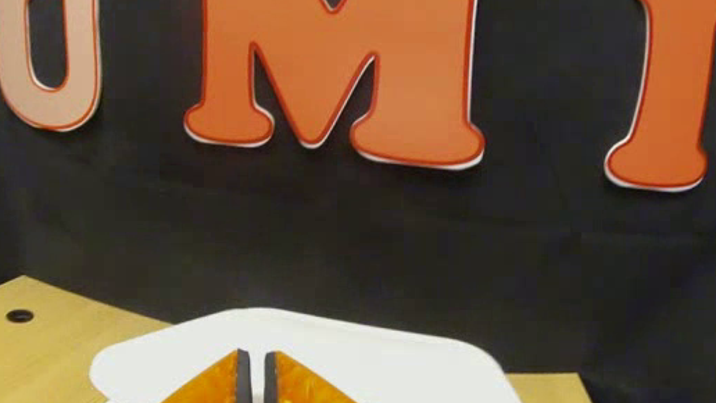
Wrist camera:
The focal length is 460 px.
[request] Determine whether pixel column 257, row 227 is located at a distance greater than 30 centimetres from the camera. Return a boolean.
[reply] True
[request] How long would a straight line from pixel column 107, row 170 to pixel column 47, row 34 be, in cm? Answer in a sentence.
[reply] distance from pixel column 107, row 170 to pixel column 47, row 34 is roughly 24.0 centimetres
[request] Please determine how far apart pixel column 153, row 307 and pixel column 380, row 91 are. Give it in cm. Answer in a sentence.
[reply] A straight line from pixel column 153, row 307 to pixel column 380, row 91 would be 51.3 centimetres long.
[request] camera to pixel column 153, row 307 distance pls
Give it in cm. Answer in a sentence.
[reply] The distance from the camera to pixel column 153, row 307 is 63.3 centimetres.
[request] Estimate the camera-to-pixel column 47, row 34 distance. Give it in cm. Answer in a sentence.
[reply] Relative to the camera, pixel column 47, row 34 sits at a depth of 45.4 centimetres.
